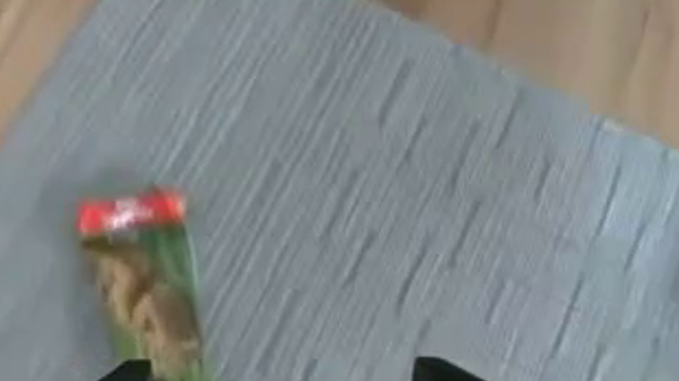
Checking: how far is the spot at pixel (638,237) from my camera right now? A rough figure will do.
Roughly 30 centimeters from the viewpoint.
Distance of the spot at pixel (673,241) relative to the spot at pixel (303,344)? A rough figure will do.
Around 16 centimeters, point to point.
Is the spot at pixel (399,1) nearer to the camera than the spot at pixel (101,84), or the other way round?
Should be the spot at pixel (101,84).
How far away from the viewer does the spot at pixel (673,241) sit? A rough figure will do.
About 31 centimeters.
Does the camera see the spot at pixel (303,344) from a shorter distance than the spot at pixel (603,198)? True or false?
true
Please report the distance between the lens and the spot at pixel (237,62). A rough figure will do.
Depth: 29 centimeters.
